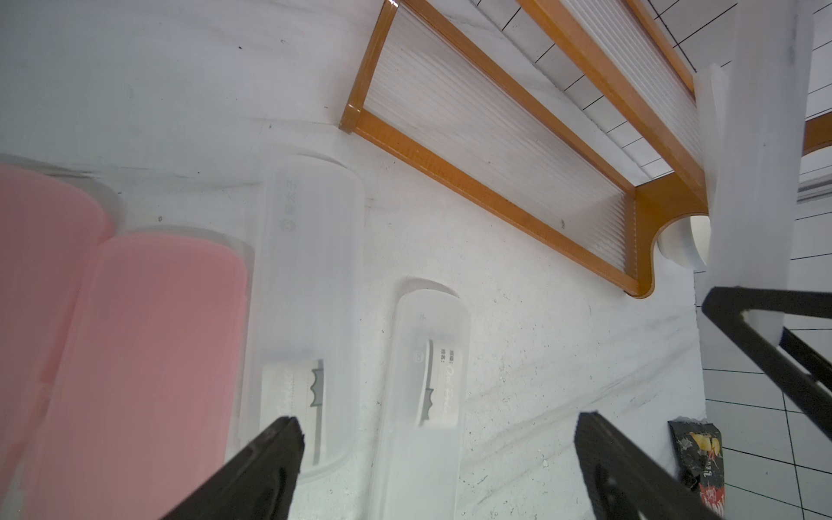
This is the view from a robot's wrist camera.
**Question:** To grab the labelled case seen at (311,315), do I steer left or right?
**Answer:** Left!

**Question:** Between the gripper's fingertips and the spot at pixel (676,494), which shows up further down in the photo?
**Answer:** The spot at pixel (676,494)

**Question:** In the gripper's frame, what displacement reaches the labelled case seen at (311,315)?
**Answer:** 3.5 in left; 1.9 in down; 4.7 in forward

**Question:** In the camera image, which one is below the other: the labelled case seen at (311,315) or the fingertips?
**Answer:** The fingertips

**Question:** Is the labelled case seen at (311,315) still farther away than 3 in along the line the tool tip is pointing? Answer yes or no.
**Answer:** yes

